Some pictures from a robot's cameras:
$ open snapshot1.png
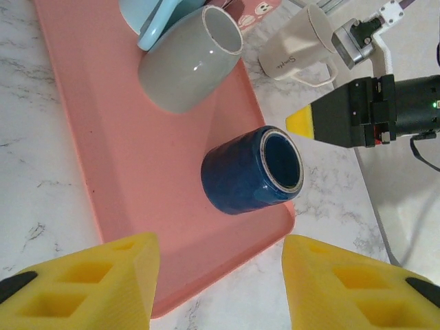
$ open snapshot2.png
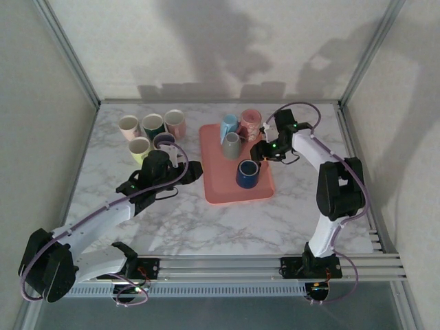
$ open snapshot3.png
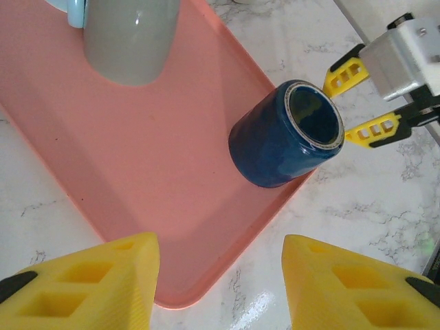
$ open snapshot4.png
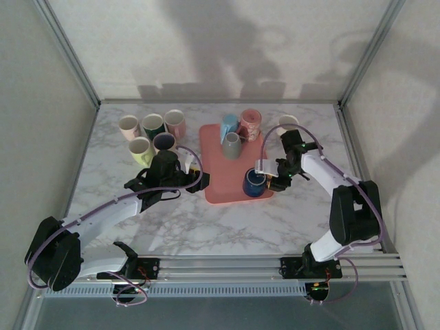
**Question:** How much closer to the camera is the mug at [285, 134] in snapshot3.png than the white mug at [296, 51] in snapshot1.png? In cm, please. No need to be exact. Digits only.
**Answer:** 19

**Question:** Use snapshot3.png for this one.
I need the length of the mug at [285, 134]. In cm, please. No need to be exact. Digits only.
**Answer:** 11

